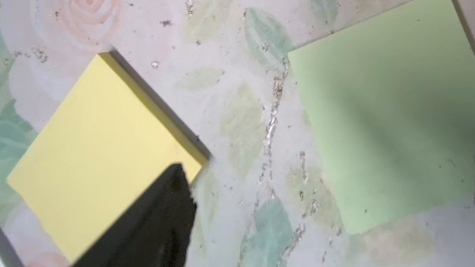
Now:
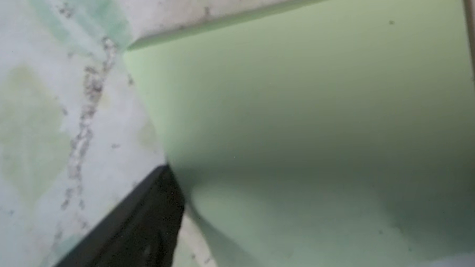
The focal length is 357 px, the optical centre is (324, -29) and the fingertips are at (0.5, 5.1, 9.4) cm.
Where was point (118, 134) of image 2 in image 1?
[291, 118]
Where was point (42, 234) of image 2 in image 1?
[247, 204]
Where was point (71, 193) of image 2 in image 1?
[265, 167]
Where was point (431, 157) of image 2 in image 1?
[462, 104]
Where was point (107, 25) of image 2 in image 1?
[284, 50]
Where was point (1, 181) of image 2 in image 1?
[227, 164]
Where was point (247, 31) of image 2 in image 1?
[352, 36]
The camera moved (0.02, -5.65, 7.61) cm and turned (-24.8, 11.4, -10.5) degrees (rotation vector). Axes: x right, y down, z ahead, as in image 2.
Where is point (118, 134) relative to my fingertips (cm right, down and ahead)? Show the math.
In image 1: (291, 118)
Lens distortion: small
Corrected for the turn = (291, 118) rotated by (24.8, -11.4, 10.5) degrees = (210, -56)
Disparity in y = -56 - 134 = -190 px
Pixels from centre = -56 - (-29) = -27 px
Depth = (focal length * move down - pixels from centre * move ahead) / disparity = (357 * (-5.65) - (-27) * 7.61) / (-190) = (-2017.05 - (-205.47)) / (-190) = -1811.58 / (-190) = 9.5 cm
Right of the camera ~ -5.6 cm
Down from the camera ~ 4.1 cm
From the fingertips = (right, down, depth) - fingertips = (-5.6, 4.1, 9.5) - (0.5, 5.1, 9.4) = (-6.1, -1.0, 0.1) cm
Is that point where the fingertips would close? no
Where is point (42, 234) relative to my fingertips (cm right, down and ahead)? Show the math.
In image 1: (247, 204)
Lens distortion: small
Corrected for the turn = (247, 204) rotated by (24.8, -11.4, 10.5) degrees = (161, 10)
Disparity in y = 10 - 234 = -224 px
Pixels from centre = 10 - (-29) = 39 px
Depth = (focal length * move down - pixels from centre * move ahead) / disparity = (357 * (-5.65) - 39 * 7.61) / (-224) = (-2017.05 - 296.79) / (-224) = -2313.84 / (-224) = 10.3 cm
Right of the camera ~ -8.2 cm
Down from the camera ~ 7.1 cm
From the fingertips = (right, down, depth) - fingertips = (-8.2, 7.1, 10.3) - (0.5, 5.1, 9.4) = (-8.7, 2.0, 0.9) cm
Is that point where the fingertips would close? no
